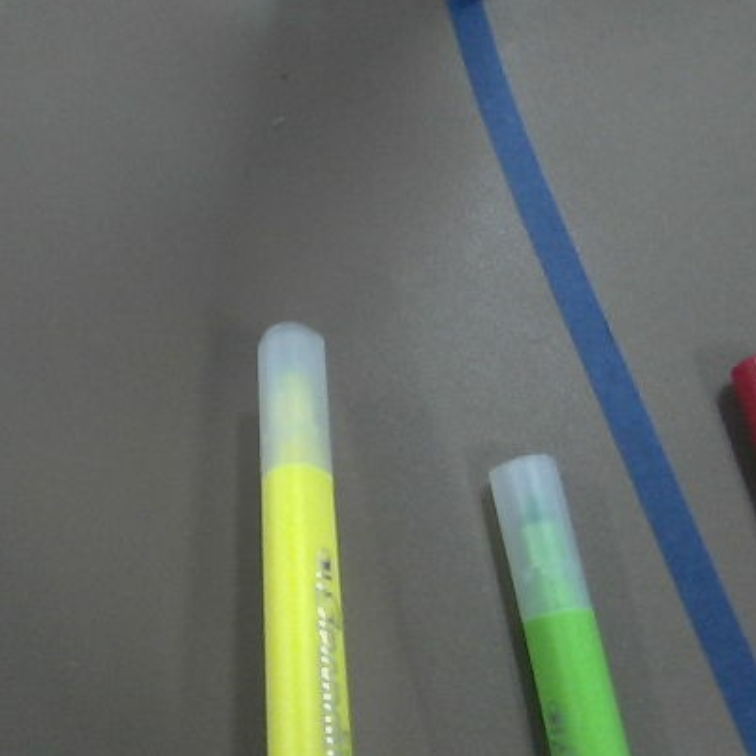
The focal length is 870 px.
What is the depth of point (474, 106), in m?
0.247
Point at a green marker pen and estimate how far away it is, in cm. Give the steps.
Location: (587, 743)
Opposite edges: (536, 687), (608, 669)
Span in pixels = sqrt((608 - 536)**2 + (687 - 669)**2) = 74 px
Physical span ~ 1.5 cm
Distance from the camera = focal length * physical span / span in pixels = 870 * 1.5 / 74 = 17.6 cm
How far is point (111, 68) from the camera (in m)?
0.262
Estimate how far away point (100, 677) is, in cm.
20.5
